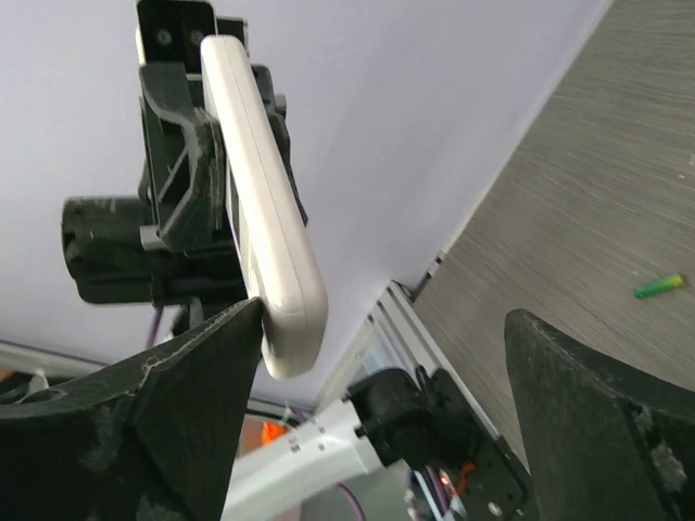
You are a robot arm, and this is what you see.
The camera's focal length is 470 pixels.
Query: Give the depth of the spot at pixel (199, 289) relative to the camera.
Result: ~340 millimetres
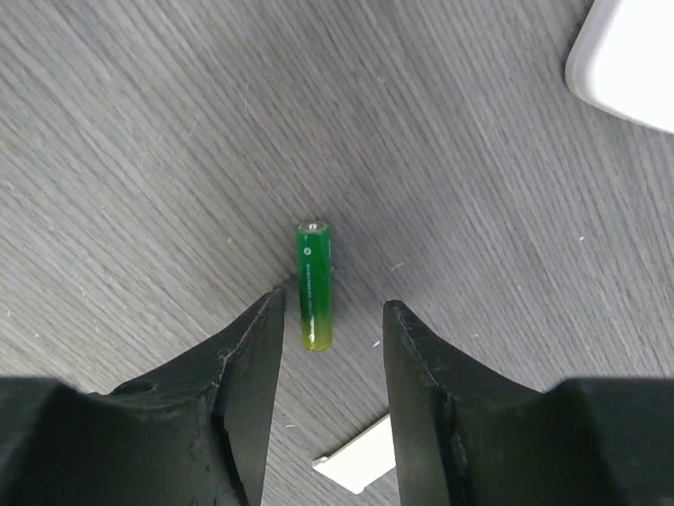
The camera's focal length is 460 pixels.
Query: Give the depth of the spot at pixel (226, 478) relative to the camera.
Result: ~77 millimetres
